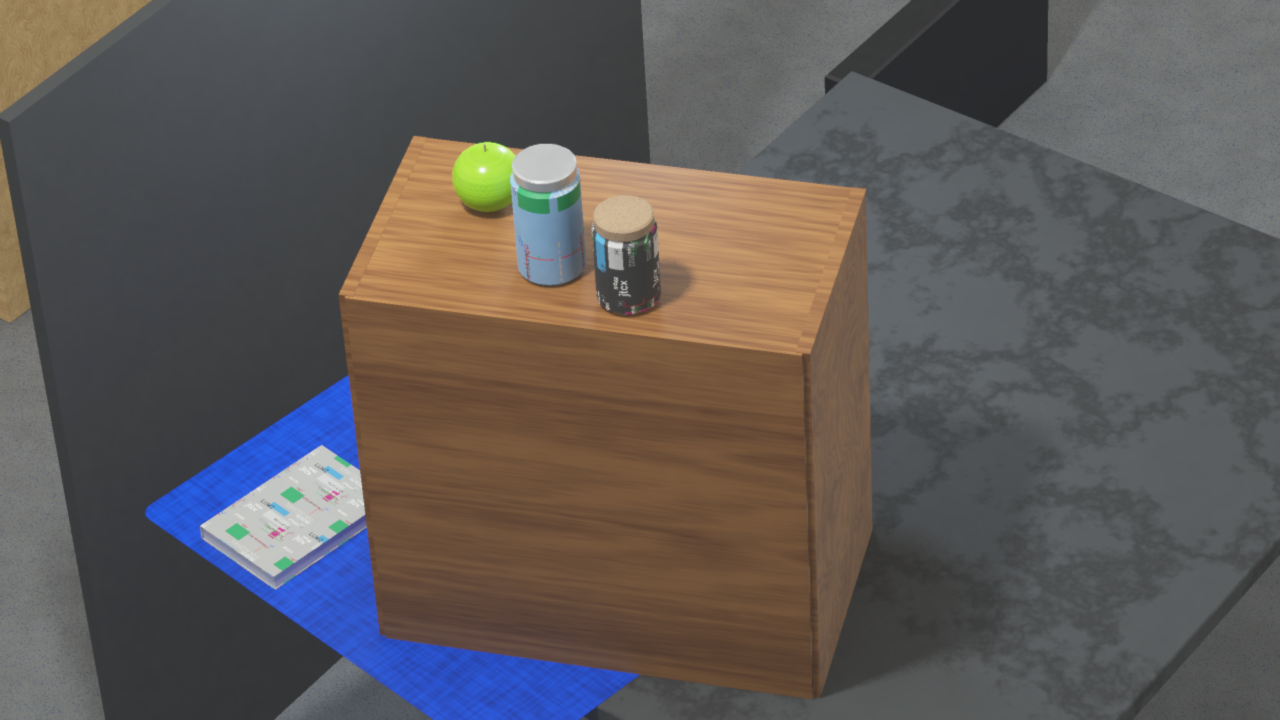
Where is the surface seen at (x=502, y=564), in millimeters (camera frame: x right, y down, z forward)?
(-151, 225, 4765)

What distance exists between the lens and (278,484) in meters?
5.064

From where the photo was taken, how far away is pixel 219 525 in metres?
5.015

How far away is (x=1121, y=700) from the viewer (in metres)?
4.757

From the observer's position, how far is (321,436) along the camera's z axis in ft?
16.921

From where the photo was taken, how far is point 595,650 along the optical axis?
189.62 inches

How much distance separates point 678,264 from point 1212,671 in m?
1.460

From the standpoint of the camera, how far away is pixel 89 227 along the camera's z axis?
5.031 metres

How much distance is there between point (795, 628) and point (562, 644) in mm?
279

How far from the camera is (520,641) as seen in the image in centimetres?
483.7

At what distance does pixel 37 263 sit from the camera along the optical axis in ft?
16.323

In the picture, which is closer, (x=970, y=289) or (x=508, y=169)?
(x=508, y=169)

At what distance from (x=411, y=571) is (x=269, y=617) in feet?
2.907

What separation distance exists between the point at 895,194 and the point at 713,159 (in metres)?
1.204

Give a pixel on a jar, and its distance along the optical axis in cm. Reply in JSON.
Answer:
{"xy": [626, 255], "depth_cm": 446.2}

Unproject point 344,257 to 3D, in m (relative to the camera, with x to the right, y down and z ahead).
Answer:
(-0.375, -0.130, 5.493)

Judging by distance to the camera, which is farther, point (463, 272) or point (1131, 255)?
point (1131, 255)

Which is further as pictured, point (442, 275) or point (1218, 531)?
point (1218, 531)
